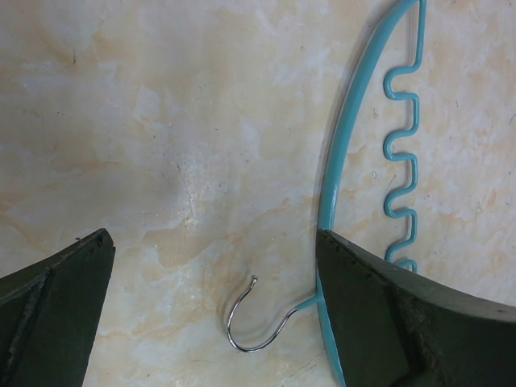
[request] State the lateral offset of the metal hook with respect to the gripper tips. [centimeters] Tell me briefly.
[reply] Something like 2.3 cm to the right.
